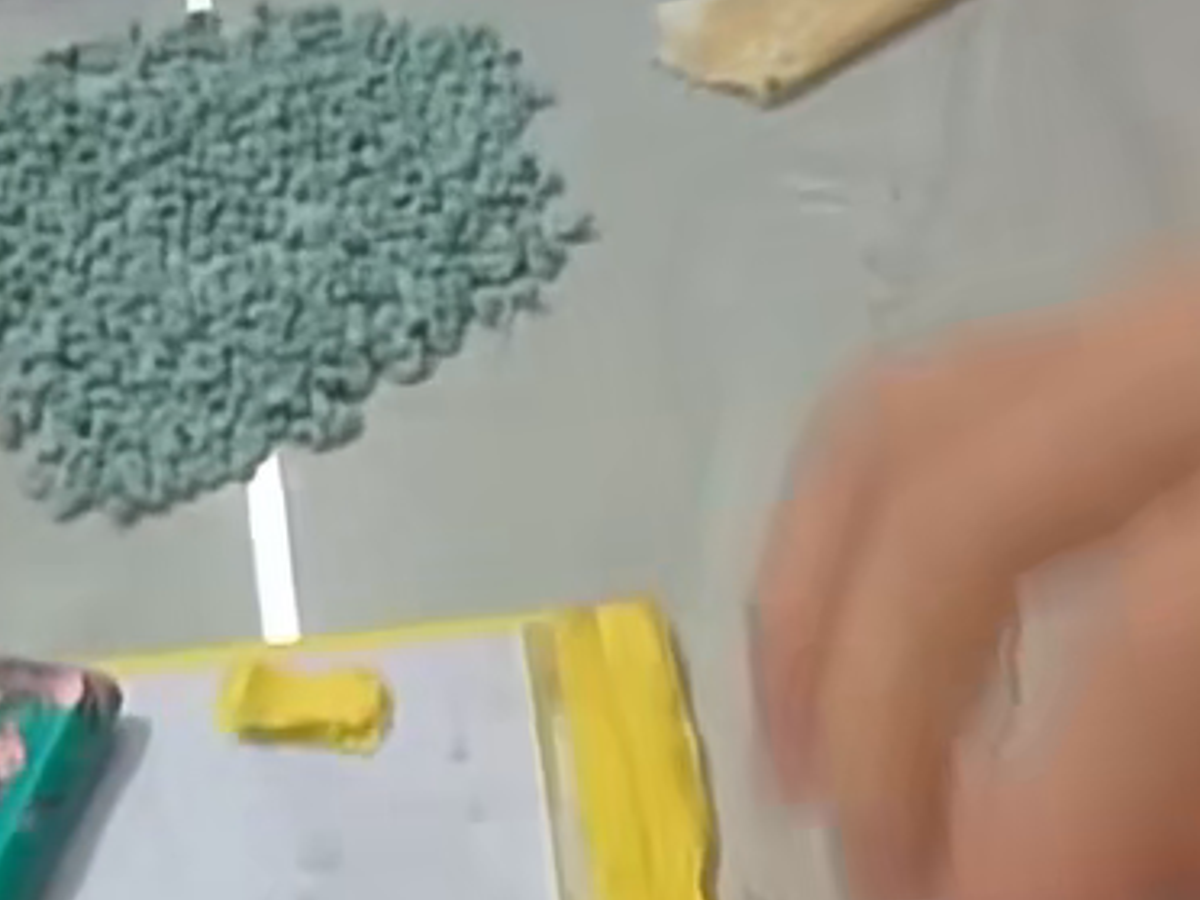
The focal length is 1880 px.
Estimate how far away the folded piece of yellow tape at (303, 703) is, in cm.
27.1
